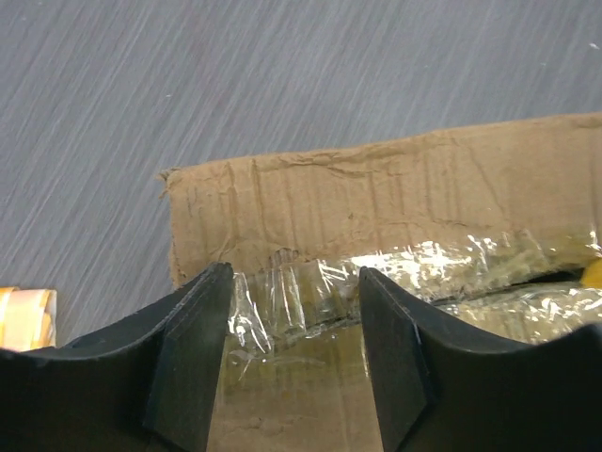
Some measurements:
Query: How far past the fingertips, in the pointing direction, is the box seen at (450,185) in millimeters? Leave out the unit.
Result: 30
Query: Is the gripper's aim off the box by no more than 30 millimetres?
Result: No
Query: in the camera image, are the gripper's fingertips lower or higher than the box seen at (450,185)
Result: Lower
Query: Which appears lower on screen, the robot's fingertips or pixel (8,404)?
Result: Pixel (8,404)
